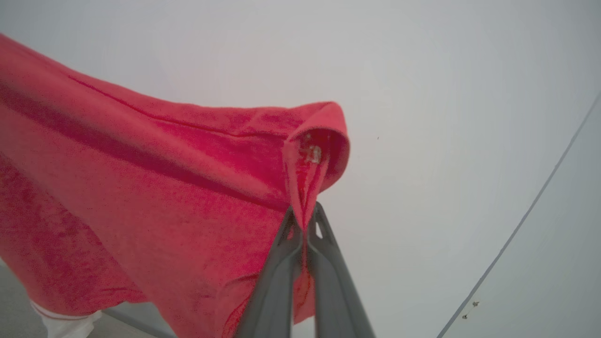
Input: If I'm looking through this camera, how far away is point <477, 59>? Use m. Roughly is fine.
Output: 0.37 m
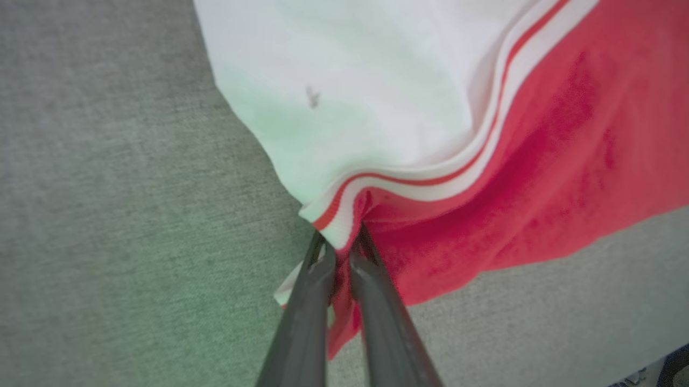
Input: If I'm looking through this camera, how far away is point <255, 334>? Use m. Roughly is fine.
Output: 0.11 m
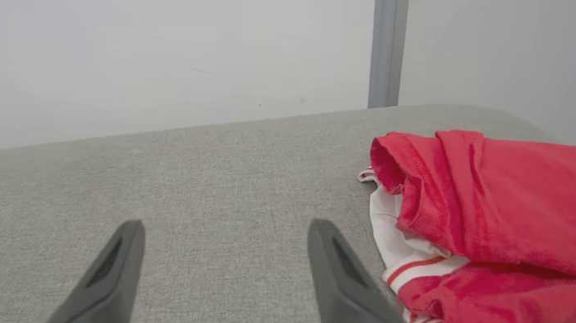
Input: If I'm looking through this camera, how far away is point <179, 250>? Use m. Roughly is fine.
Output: 0.26 m
